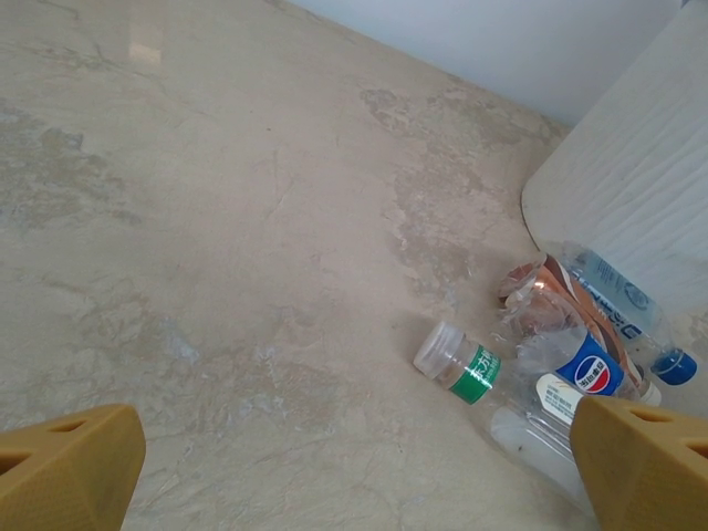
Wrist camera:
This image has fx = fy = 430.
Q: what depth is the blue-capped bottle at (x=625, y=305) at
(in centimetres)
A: 38.3
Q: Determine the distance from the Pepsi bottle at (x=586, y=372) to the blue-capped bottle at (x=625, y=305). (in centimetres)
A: 11.6
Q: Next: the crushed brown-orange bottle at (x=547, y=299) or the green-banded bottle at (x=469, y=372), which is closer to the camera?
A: green-banded bottle
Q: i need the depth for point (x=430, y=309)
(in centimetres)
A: 36.1
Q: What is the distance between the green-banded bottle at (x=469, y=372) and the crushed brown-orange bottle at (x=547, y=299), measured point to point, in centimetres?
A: 10.3
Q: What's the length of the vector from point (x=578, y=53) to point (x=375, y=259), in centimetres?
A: 49.6
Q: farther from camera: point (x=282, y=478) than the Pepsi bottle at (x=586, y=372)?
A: No
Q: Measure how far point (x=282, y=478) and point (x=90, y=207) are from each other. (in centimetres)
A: 21.5
